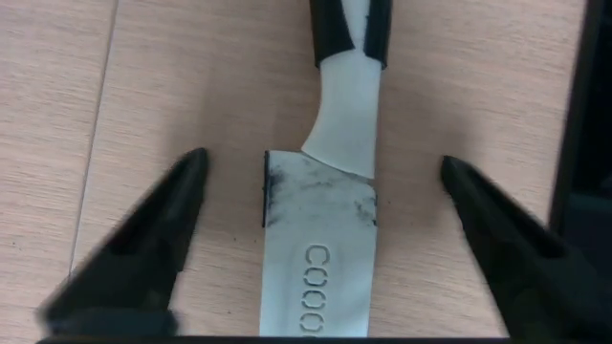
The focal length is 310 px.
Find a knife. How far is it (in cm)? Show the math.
Pixel: (319, 194)
Edges: (265, 164), (374, 171)
Size in the image = √((374 − 265)² + (171 − 164)²) = 109 px
Real size ≈ 4.6 cm
Depth = focal length × real size / size in the image = 310 × 4.6 / 109 = 13.1 cm
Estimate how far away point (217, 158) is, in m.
0.14
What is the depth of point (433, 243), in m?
0.15
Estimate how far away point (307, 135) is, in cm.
14.3
